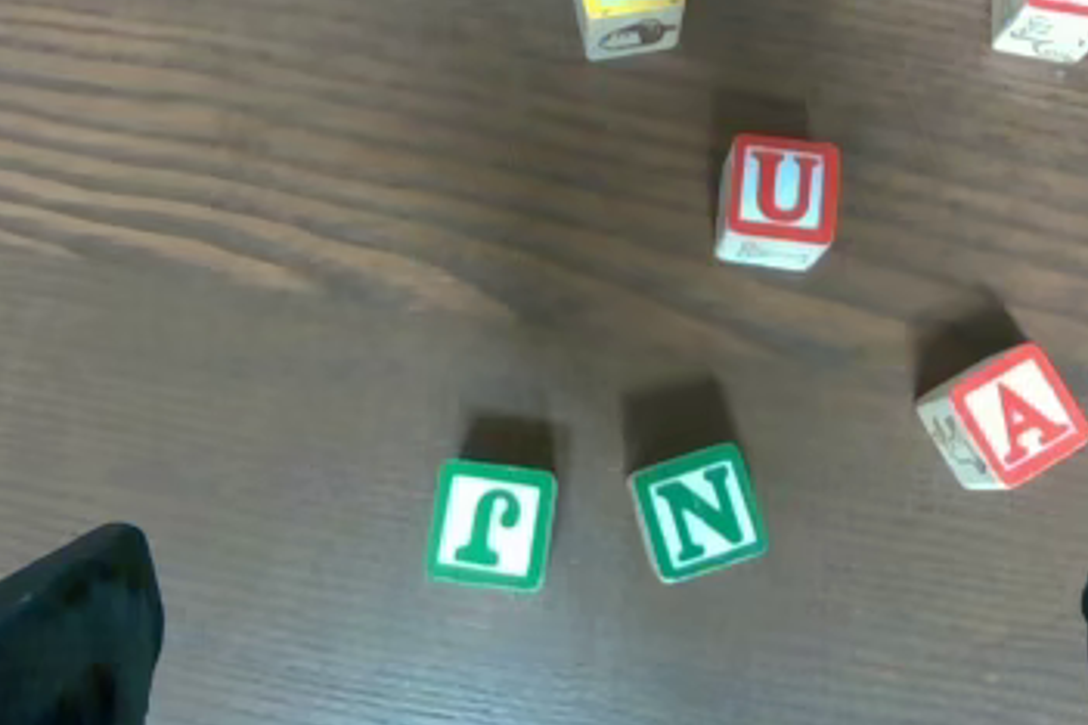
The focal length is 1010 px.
In reality, the green-edged block at (x=702, y=518) is 30 millimetres wide.
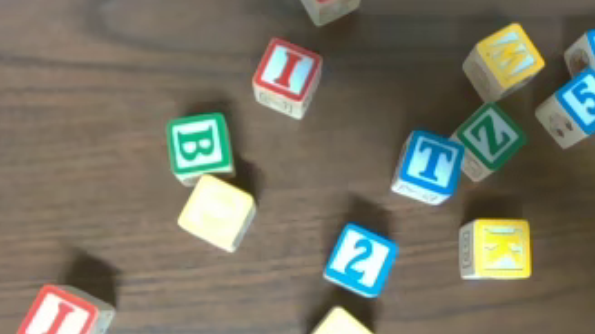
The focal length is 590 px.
In reality, the green-lettered cube at (x=196, y=133) is 32 millimetres wide.
